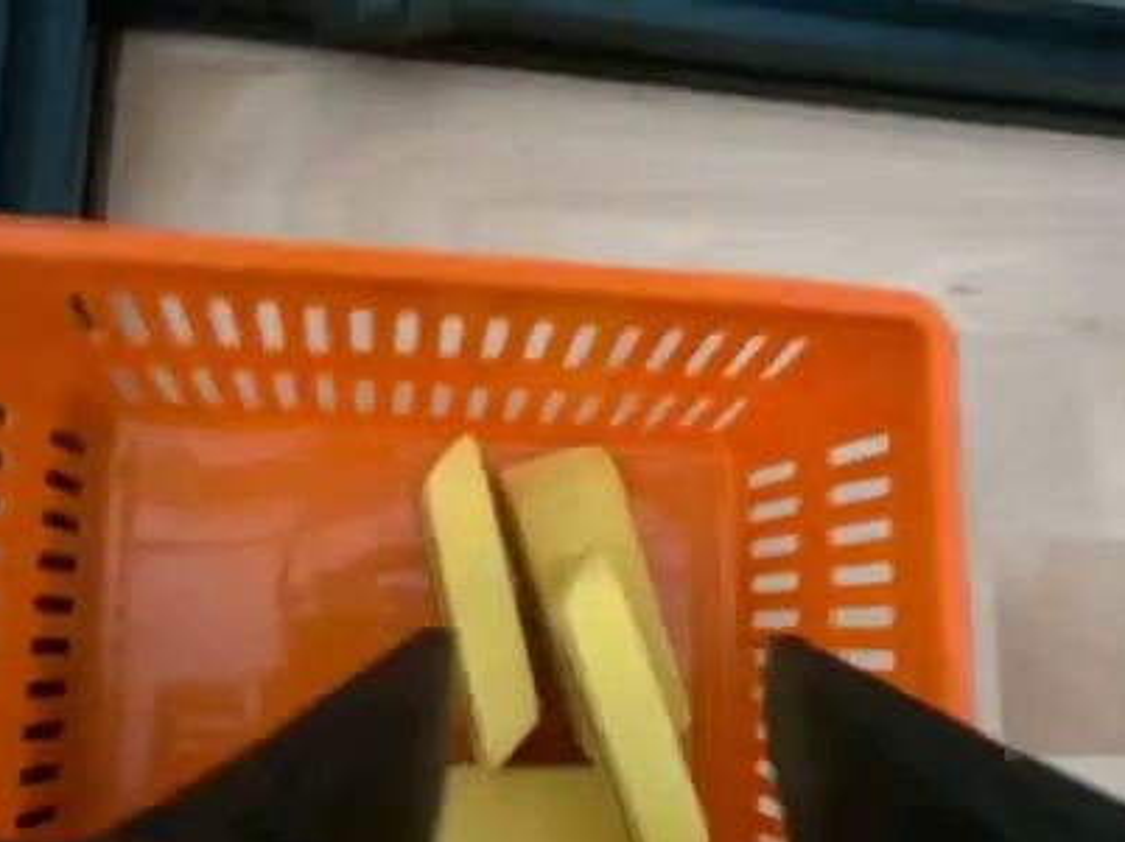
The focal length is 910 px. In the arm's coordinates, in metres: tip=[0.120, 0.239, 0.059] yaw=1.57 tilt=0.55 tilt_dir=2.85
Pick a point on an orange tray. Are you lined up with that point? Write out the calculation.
Orange tray: pixel (12, 563)
Where the gripper would land: (530, 671)
Gap right in the image: about -0.083 m
Gap up in the image: about 0.016 m
Image right, in the arm's axes = (cos(yaw), sin(yaw)) = (cos(1.57), sin(1.57)) = (0.001, 1.000)
Image up, in the arm's axes = (-sin(yaw), cos(yaw)) = (-1.000, 0.001)
Move = gap right * image right + gap up * image up = -0.083 * (0.001, 1.000) + 0.016 * (-1.000, 0.001) = (-0.016, -0.083) m
Goal = tip + move = (0.120, 0.239) + (-0.016, -0.083) = (0.104, 0.156) m
Length of the move = sqrt((-0.016)^2 + (-0.083)^2) = 0.085 m
Lined up (within 0.02 m)? 0.085 >= 0.02, so no
